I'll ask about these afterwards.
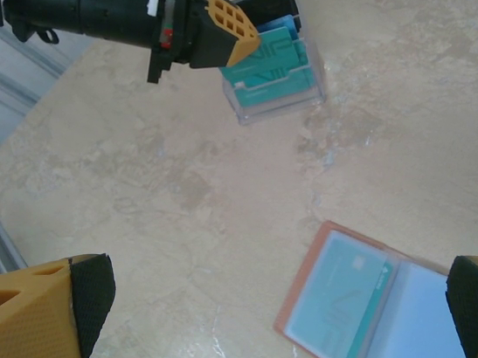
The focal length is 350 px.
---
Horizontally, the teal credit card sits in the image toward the right.
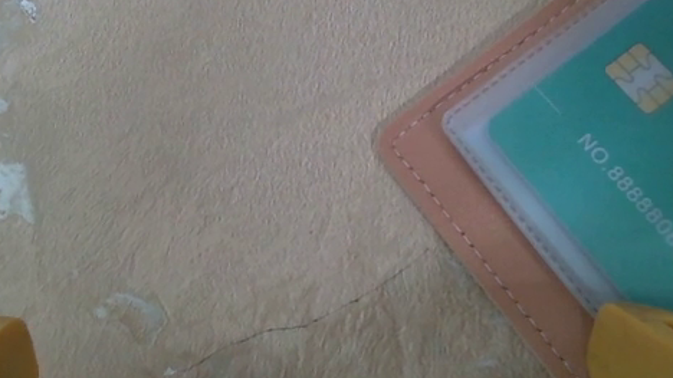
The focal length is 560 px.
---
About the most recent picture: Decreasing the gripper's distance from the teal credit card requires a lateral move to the right.
